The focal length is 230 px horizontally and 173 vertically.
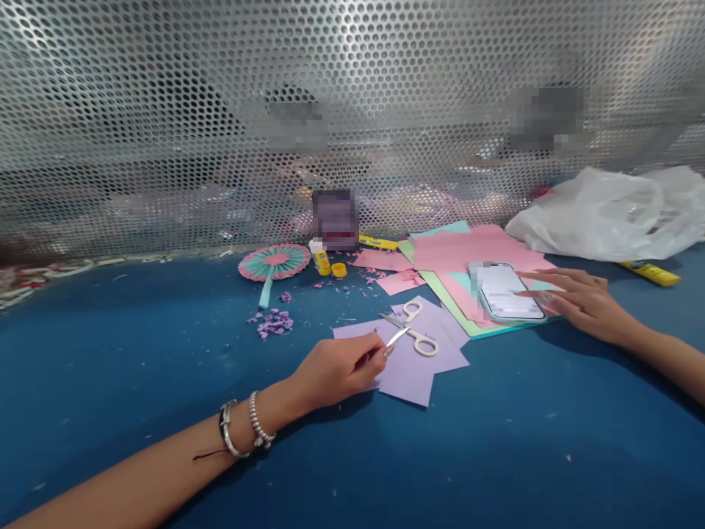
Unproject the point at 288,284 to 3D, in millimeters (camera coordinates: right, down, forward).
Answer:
(-116, 50, 433)

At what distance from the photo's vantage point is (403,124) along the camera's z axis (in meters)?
0.755

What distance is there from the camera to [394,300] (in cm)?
36.9

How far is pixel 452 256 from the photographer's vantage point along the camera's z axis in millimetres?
447

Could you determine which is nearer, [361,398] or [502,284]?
[361,398]

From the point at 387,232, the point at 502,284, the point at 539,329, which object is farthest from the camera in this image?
the point at 387,232

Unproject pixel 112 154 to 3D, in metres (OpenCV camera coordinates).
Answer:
(-0.596, -0.364, 0.617)

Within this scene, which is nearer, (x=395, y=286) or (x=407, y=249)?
(x=395, y=286)

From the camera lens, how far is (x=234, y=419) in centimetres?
21.2

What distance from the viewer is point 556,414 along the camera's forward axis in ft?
0.707

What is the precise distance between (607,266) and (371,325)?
455mm

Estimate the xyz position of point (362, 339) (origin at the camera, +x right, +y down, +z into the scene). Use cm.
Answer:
(1.1, 10.5, 24.1)

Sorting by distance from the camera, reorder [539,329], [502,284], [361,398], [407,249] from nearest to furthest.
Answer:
[361,398] → [539,329] → [502,284] → [407,249]

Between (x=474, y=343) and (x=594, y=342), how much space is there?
15.2 centimetres

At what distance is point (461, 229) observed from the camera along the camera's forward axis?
0.520m

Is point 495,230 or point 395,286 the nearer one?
point 395,286

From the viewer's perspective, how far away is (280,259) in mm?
486

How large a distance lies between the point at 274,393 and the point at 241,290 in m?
0.262

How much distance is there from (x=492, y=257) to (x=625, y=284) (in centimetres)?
21.3

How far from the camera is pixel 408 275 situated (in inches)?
16.44

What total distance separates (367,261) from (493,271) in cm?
23.1

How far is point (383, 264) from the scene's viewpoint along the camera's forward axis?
45.3cm

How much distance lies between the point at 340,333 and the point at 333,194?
36.0 cm
